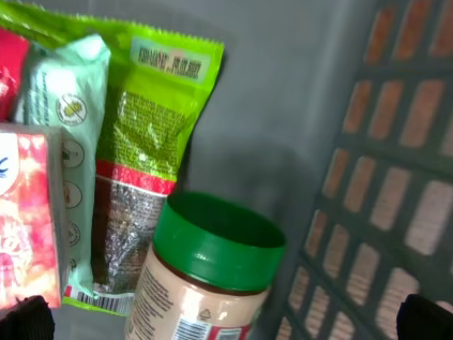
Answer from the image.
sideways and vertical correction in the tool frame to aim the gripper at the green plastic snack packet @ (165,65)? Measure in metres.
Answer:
0.032 m left, 0.051 m up
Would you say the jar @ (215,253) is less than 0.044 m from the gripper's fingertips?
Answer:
nope
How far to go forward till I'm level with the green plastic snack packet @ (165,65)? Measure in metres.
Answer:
0.122 m
